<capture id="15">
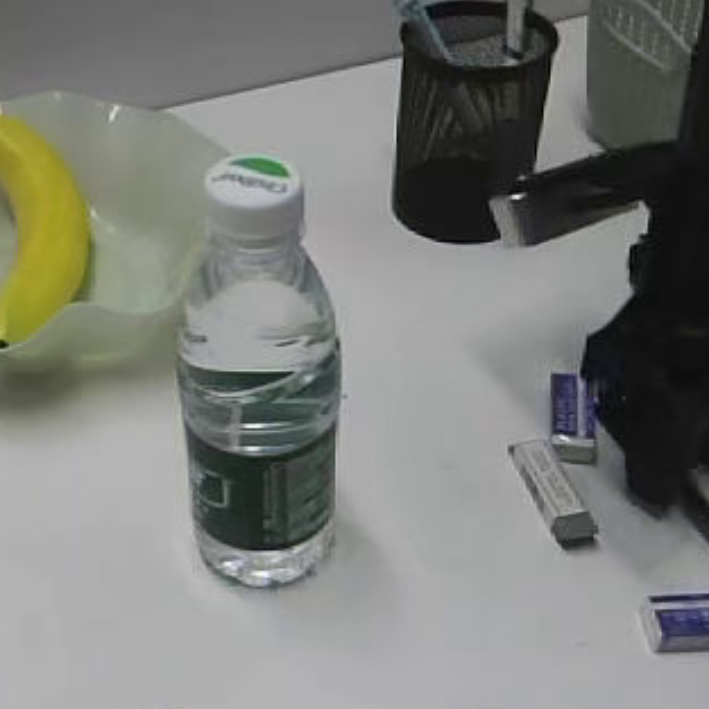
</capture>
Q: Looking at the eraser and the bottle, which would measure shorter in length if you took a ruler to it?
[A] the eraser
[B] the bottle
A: [A]
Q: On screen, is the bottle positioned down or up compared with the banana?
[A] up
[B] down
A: [B]
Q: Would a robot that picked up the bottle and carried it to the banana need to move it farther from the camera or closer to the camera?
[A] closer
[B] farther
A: [B]
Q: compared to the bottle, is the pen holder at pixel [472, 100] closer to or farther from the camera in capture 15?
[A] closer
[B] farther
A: [B]
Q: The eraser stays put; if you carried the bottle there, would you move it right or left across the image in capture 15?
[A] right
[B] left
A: [A]
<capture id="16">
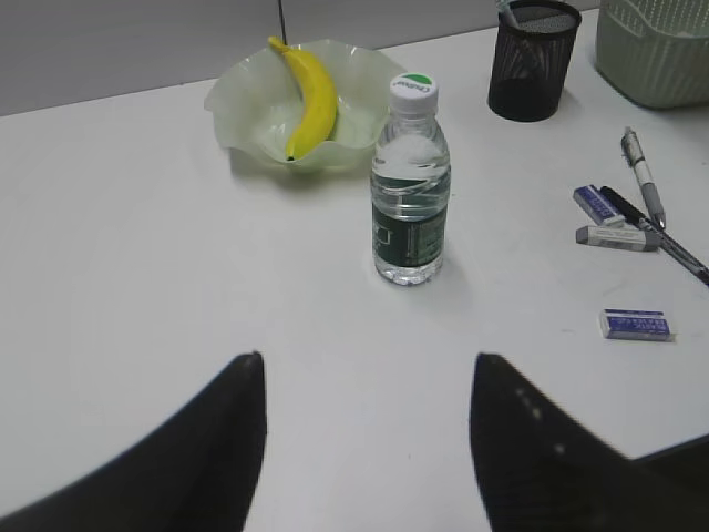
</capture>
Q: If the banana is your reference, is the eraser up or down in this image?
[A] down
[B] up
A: [A]
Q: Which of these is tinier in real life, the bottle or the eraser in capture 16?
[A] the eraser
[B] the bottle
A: [A]
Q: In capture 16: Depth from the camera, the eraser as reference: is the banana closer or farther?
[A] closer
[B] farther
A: [B]
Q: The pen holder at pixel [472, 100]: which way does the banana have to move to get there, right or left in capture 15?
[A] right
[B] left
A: [A]
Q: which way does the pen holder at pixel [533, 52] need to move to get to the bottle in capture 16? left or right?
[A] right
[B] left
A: [B]
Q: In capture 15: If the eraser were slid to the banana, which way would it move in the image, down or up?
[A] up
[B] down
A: [A]
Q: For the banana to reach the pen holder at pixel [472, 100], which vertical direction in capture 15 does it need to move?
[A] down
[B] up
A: [B]
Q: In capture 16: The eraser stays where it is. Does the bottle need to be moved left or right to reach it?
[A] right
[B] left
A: [A]
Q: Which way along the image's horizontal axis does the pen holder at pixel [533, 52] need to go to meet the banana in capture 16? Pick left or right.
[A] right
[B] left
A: [B]
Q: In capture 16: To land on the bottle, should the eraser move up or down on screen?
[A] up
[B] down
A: [A]
